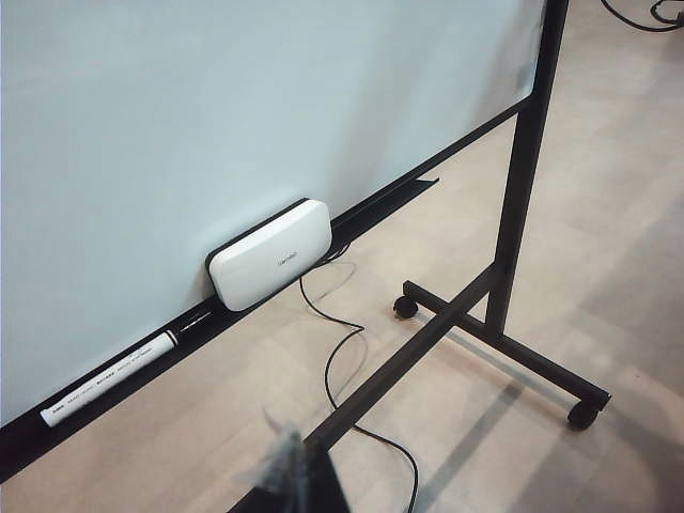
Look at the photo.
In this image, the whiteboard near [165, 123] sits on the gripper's left.
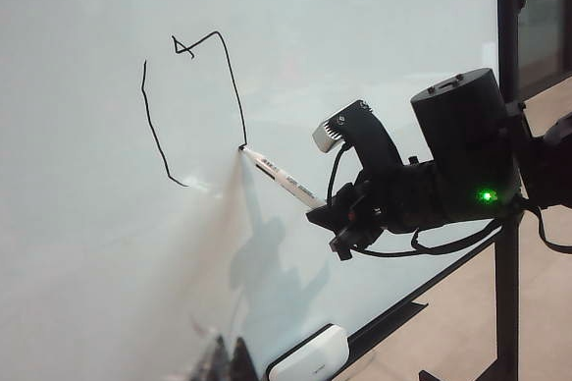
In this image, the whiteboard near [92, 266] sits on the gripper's left.
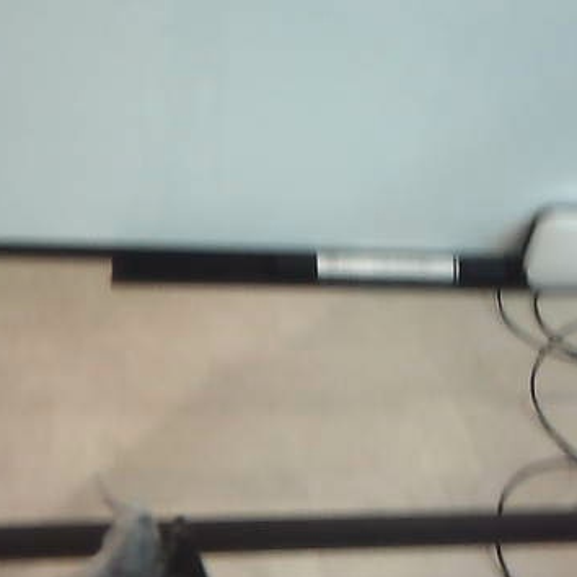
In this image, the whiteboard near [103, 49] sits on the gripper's left.
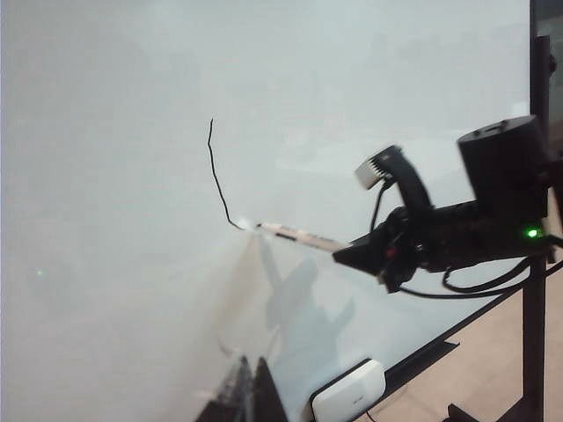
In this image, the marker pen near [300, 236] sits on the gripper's right.
